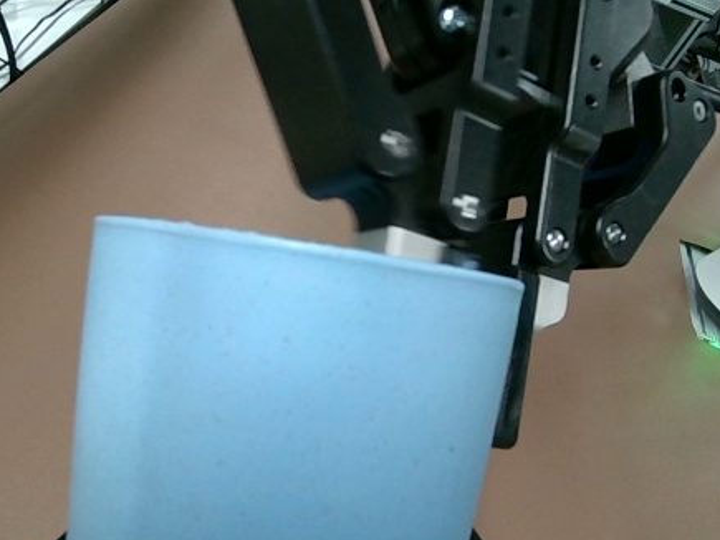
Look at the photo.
What's the depth of the spot at (517, 105) in this frame? (Unit: millimeters) Roughly is fine. 131 millimeters
How much more distant than the spot at (356, 414) is the spot at (495, 494)? (Unit: millimeters) Roughly is fine. 523 millimeters
how far apart the spot at (265, 517) and the spot at (356, 414)
(Unit: millimeters) Roughly is fine. 18 millimeters
Estimate the real-world distance between the spot at (517, 105) and the spot at (495, 494). (Unit: millimeters) Roughly is fine. 546 millimeters
Estimate how far from the lens the spot at (2, 491) is. (Unit: millimeters) Roughly is fine. 476 millimeters
